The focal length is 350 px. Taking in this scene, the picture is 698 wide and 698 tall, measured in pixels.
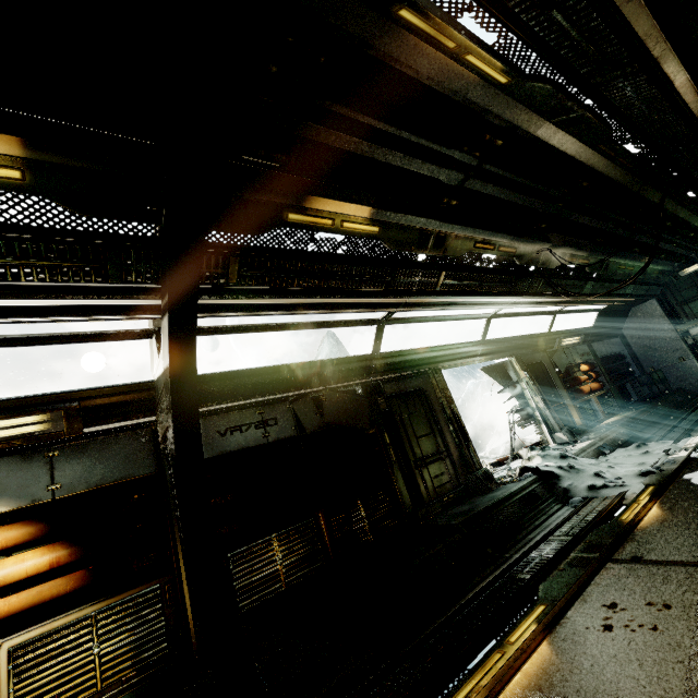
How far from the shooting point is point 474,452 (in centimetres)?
737

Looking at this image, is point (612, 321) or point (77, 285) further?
point (612, 321)

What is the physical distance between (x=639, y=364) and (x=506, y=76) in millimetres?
16403

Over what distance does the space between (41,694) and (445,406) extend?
6.92 meters

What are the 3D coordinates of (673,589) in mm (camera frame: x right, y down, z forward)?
(2836, 2102, 3051)

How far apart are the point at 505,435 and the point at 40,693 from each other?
2164 cm

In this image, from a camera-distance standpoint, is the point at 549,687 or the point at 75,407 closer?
the point at 549,687

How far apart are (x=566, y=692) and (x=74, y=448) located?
5220 millimetres

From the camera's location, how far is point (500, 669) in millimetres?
2738

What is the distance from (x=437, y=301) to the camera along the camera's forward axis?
650cm

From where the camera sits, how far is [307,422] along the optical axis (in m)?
5.87

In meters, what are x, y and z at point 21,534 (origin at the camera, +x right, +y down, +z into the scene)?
(-3.48, 1.98, 3.71)

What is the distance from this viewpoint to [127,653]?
150 inches

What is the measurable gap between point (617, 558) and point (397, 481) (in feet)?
10.6

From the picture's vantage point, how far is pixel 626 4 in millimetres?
2291

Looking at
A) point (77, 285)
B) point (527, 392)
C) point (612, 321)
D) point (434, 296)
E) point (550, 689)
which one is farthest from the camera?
point (612, 321)

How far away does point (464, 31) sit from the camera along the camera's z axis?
263 centimetres

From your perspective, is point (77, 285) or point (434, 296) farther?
point (434, 296)

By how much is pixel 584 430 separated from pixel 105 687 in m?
11.6

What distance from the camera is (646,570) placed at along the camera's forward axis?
3.45 metres

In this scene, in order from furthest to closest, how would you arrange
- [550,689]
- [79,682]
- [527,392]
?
[527,392]
[79,682]
[550,689]

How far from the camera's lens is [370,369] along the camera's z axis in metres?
6.82

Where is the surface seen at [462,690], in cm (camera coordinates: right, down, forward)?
(86, 259, 264)
